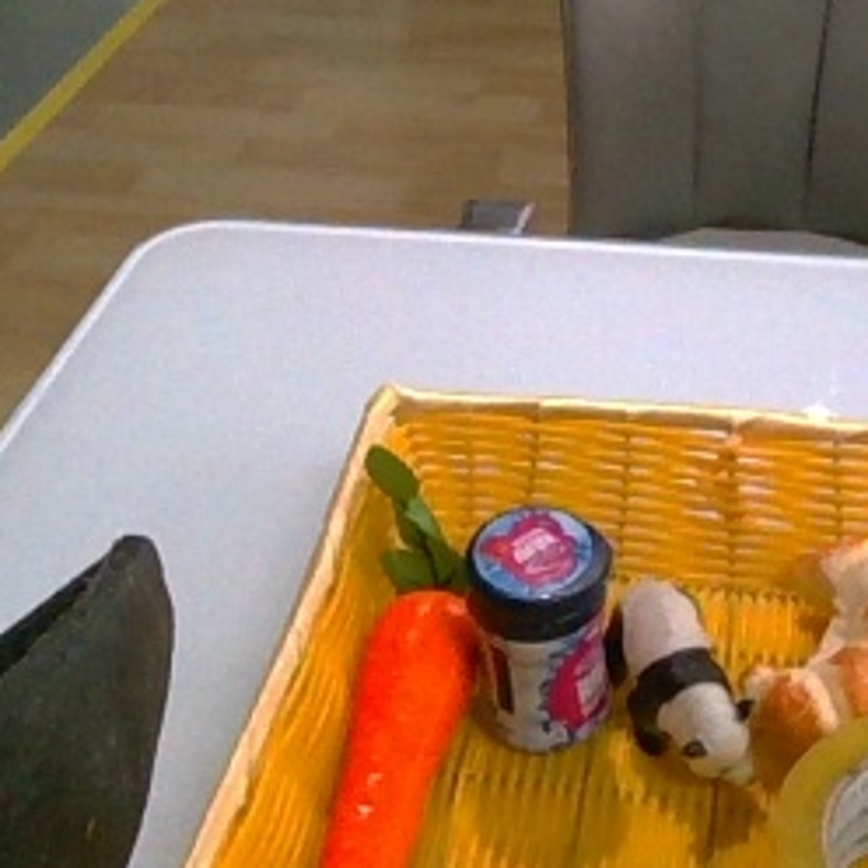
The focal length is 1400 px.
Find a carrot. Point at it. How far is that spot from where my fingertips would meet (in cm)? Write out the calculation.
Where the fingertips would meet: pixel (711, 597), depth ≈ 10.2 cm
Carrot: pixel (418, 670), depth ≈ 48.0 cm
Forward = object depth - fingertip depth = 48.0 - 10.2 = 37.8 cm
Right of the fingertips ≈ -6.8 cm
Down from the fingertips ≈ 10.5 cm
Total distance = √(forward² + right² + down²) = √(37.8² + (-6.8)² + 10.5²) = 39.8 cm
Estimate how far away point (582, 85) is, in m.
1.078
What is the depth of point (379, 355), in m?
0.745
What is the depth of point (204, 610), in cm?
57.5
